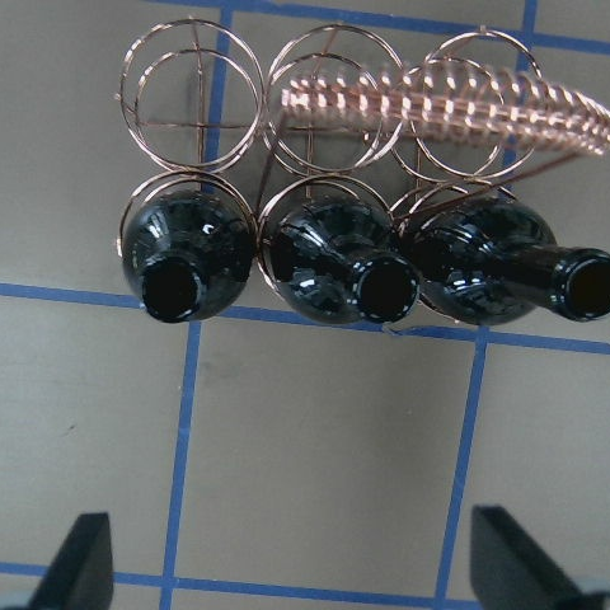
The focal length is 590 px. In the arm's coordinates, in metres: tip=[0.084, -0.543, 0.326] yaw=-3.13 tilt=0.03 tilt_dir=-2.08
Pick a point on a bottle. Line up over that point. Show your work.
Bottle: at (489, 261)
Going straight down, the gripper lands at: (252, 350)
Offset right in the picture ~ 0.114 m
Offset up in the picture ~ 0.071 m
Picture right, in the arm's axes = (cos(yaw), sin(yaw)) = (cos(-3.13), sin(-3.13)) = (-1.000, -0.012)
Picture up, in the arm's axes = (-sin(yaw), cos(yaw)) = (0.012, -1.000)
Move = offset right * picture right + offset up * picture up = 0.114 * (-1.000, -0.012) + 0.071 * (0.012, -1.000) = (-0.113, -0.072) m
New position = tip + move = (0.084, -0.543) + (-0.113, -0.072) = (-0.029, -0.615) m
Length of the move = sqrt((-0.113)**2 + (-0.072)**2) = 0.134 m
Lined up before moving (within 0.02 m)? 0.134 >= 0.02, so no
